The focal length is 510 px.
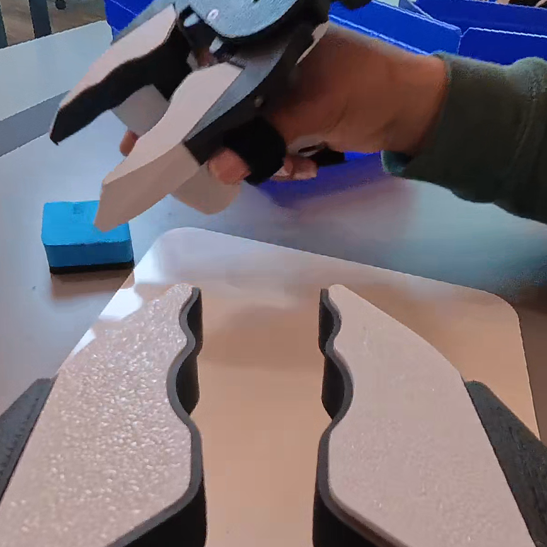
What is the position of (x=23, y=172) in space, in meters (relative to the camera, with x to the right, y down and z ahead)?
(-0.191, -0.073, 0.391)

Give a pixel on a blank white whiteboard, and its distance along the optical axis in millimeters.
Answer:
(443, 329), 295 millimeters

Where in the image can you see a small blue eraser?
(87, 238)

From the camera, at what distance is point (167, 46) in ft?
0.863

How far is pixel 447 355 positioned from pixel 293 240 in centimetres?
13.1

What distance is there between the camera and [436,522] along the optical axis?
66 millimetres

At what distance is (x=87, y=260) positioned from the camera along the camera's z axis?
0.972 ft

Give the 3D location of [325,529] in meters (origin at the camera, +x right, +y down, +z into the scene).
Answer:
(0.007, 0.037, 0.070)

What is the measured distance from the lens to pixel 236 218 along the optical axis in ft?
1.213

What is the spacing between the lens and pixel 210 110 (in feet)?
0.728

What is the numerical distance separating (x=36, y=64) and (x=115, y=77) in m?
0.384

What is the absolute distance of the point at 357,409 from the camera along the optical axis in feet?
0.282

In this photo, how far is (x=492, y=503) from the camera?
0.069 meters

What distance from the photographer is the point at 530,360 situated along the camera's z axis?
28.1cm
